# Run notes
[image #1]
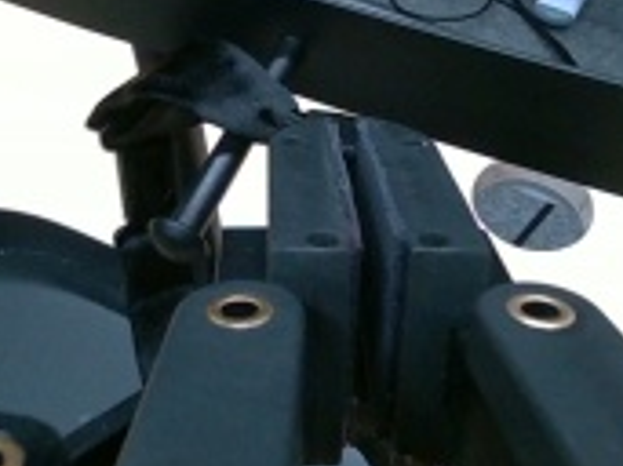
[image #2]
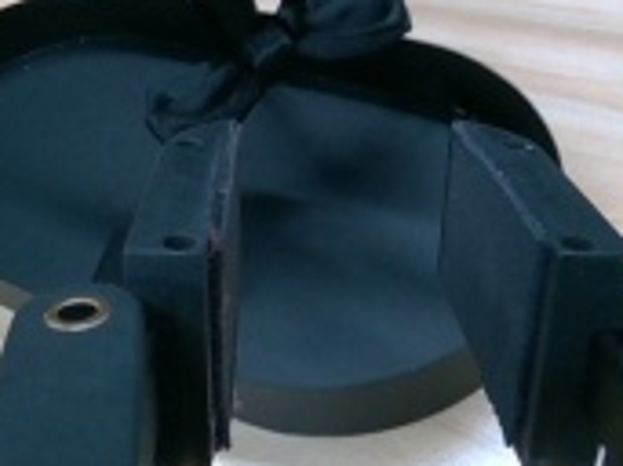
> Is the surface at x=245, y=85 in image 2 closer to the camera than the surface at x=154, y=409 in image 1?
no
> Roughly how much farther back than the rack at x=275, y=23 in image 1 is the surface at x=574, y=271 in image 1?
19.6 cm
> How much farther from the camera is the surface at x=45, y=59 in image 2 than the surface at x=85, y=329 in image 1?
8.5 cm
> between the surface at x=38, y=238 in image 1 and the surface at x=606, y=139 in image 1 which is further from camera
the surface at x=38, y=238 in image 1
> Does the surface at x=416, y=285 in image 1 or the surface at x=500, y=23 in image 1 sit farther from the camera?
the surface at x=500, y=23 in image 1
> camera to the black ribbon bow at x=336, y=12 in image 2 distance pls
26.9 cm
